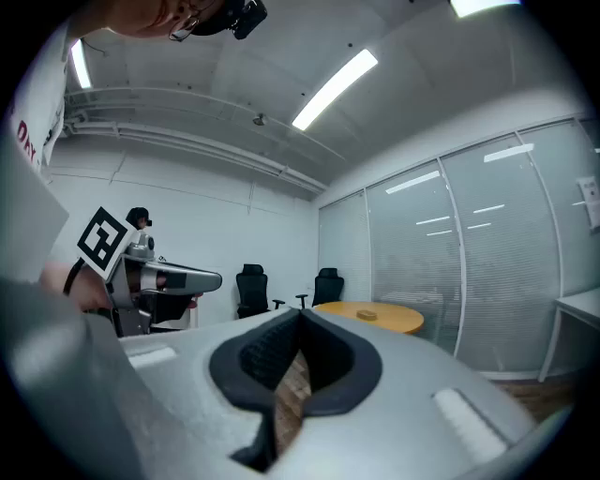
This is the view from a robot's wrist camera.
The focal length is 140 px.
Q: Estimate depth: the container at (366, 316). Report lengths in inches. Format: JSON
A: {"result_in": 39.1}
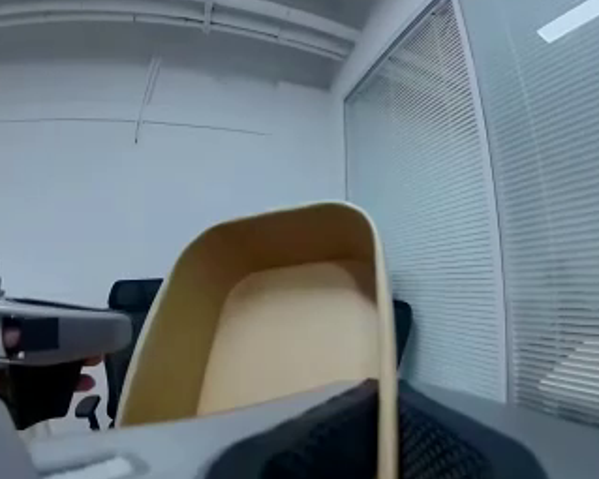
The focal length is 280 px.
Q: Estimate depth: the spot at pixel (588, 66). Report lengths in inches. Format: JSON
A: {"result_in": 16.7}
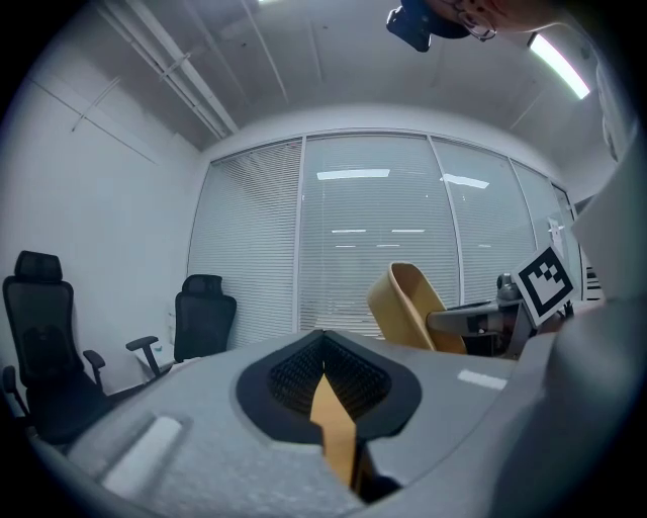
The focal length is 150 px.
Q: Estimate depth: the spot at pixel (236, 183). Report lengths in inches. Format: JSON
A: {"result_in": 48.1}
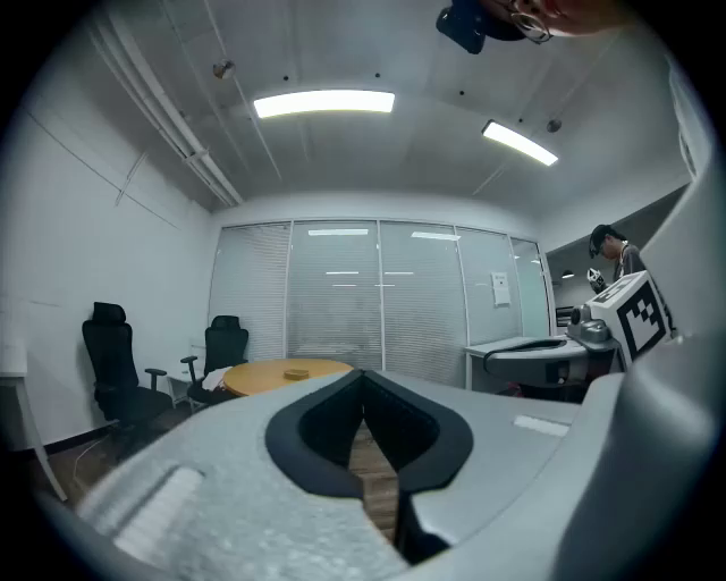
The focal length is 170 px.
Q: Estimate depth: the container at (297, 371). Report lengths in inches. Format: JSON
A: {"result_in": 43.2}
